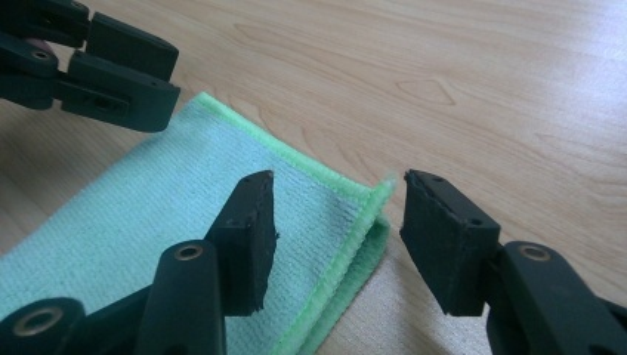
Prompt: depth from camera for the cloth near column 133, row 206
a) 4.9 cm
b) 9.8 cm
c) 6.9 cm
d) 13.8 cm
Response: d)

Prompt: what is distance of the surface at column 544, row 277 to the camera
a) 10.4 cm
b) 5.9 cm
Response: b)

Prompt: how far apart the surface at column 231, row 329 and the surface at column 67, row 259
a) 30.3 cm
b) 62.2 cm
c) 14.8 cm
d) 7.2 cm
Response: d)

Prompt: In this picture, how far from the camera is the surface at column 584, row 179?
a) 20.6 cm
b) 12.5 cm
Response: b)

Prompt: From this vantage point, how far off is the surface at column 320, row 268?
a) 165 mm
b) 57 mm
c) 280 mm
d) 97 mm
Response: d)

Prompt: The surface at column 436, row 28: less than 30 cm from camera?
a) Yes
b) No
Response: a)

